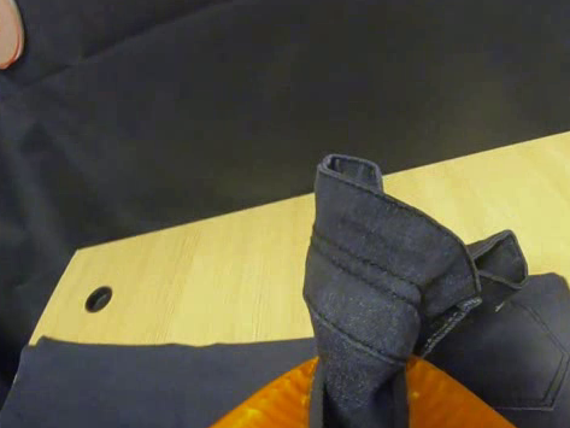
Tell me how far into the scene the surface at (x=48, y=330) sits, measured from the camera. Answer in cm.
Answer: 48.2 centimeters.
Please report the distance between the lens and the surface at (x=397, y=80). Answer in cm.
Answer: Its depth is about 42.4 centimeters.
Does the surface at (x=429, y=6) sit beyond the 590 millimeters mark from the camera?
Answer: nope
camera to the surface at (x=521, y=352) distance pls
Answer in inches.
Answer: Depth: 8.5 inches.
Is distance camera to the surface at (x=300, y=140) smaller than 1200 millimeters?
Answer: yep
